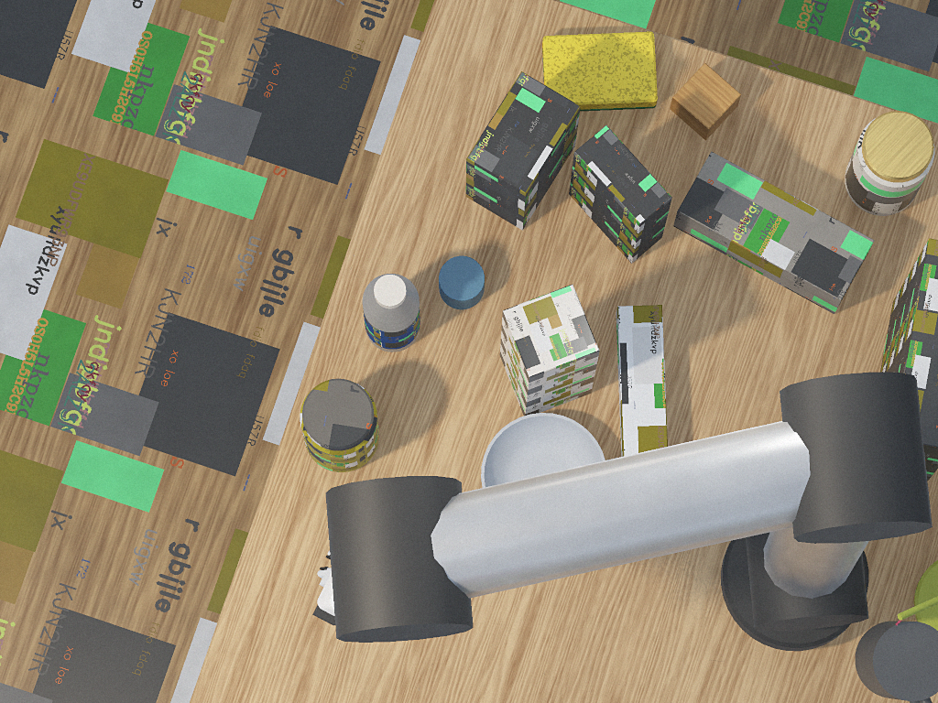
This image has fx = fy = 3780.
The distance between the lens and the box @ (549, 351) is 11.3 ft.
The distance separating the box @ (549, 351) and the block @ (705, 101) is roughly 1.2 ft.
In camera coordinates, the bottle @ (391, 312) has a depth of 11.6 ft.
Seen from the camera, the block @ (705, 101) lies at a depth of 12.1 ft.
The camera depth at the spot at (457, 226) is 12.1 ft.
From the lens, the spot at (692, 89) is about 12.1 ft away.
The z-distance from the camera to the spot at (617, 263) is 12.1 ft.
